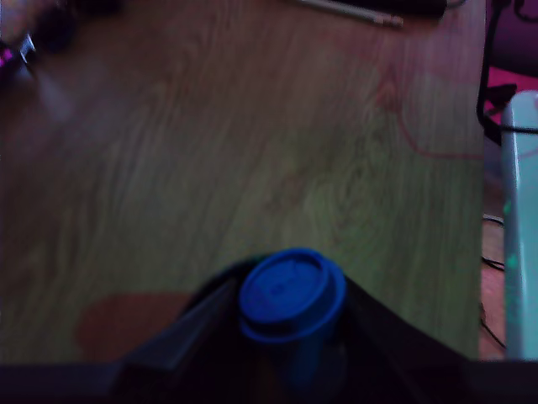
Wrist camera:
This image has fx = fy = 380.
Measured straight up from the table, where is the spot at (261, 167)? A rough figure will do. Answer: 0 mm
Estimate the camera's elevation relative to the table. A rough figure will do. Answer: 235 mm
